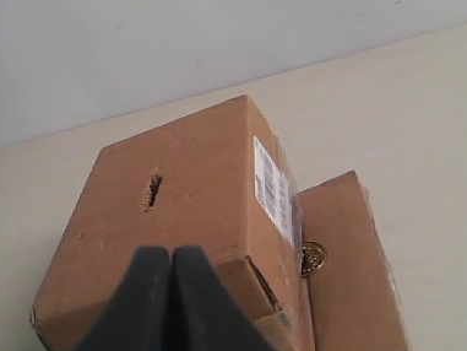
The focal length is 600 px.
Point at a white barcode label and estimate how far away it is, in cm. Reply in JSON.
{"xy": [273, 190], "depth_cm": 38.4}
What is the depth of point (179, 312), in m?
0.09
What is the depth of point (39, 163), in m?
0.81
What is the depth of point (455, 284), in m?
0.35
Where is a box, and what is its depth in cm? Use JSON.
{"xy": [202, 178], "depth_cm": 37.6}
